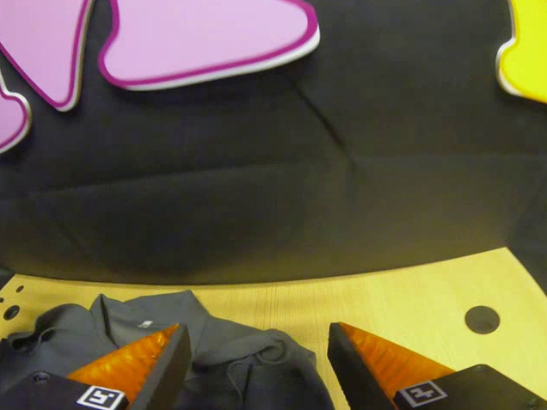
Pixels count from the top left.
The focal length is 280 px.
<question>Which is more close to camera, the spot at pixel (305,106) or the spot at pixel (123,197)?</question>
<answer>spot at pixel (305,106)</answer>
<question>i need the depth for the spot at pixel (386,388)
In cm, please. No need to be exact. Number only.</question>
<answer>7</answer>
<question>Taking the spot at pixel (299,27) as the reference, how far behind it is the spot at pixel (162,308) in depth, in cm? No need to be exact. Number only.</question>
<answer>21</answer>
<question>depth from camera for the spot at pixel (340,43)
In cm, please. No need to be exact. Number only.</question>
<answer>16</answer>
